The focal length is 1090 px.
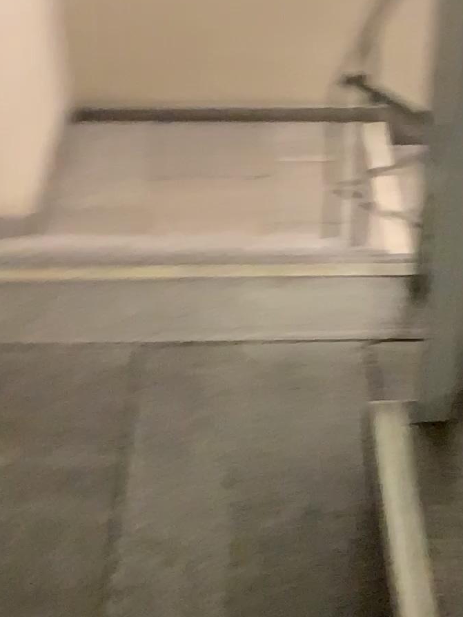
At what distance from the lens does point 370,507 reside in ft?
6.19

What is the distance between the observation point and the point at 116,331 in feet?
7.87

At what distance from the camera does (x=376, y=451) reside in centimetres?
181

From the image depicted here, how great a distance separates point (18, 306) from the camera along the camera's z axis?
248 centimetres

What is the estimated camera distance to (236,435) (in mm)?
2120

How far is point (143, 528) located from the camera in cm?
193

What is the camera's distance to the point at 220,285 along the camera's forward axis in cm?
253

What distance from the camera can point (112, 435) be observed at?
214cm

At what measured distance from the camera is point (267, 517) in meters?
1.94
